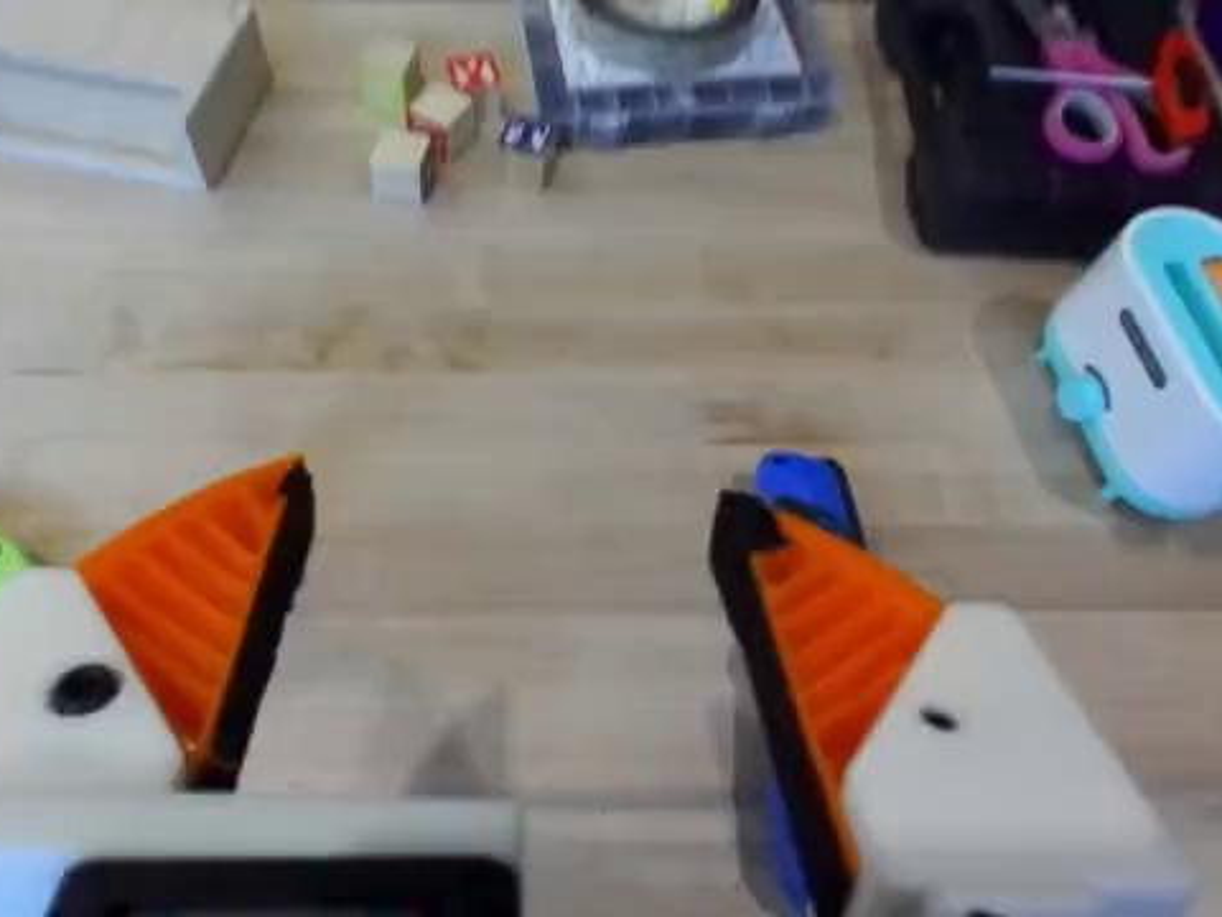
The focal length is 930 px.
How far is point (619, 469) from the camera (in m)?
0.479
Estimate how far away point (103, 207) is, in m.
0.553
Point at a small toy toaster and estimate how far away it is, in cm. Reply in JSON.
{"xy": [1179, 357], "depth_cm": 40.8}
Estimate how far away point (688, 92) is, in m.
0.562
